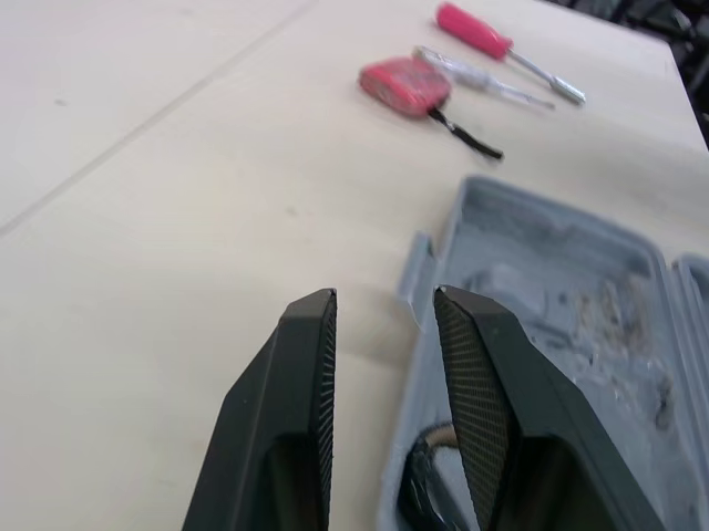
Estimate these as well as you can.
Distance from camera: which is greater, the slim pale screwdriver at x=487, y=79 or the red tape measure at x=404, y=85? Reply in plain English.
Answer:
In terms of distance to the camera, between the slim pale screwdriver at x=487, y=79 and the red tape measure at x=404, y=85 the larger belongs to the slim pale screwdriver.
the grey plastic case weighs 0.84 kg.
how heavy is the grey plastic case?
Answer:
the grey plastic case weighs 0.84 kg.
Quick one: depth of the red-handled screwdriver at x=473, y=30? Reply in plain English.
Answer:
The depth of the red-handled screwdriver at x=473, y=30 is 43.2cm.
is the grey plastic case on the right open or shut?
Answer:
open
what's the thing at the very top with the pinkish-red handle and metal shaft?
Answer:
a screwdriver or nut driver
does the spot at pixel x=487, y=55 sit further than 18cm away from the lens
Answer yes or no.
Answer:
yes
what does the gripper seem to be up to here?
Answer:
it looks like it's sorting or packing hand tools around a plastic case.
